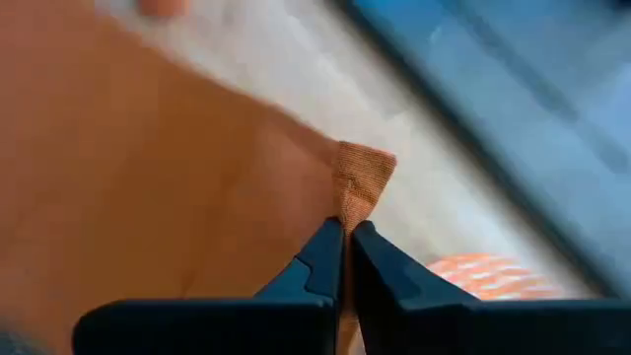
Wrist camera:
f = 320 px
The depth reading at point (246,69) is 0.383 m.
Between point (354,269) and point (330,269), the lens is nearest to point (330,269).
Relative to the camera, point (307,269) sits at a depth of 0.068 m.
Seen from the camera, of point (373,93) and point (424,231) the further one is point (373,93).
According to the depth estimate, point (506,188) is 0.403 m from the camera.
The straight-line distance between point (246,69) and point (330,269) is 0.359 m.
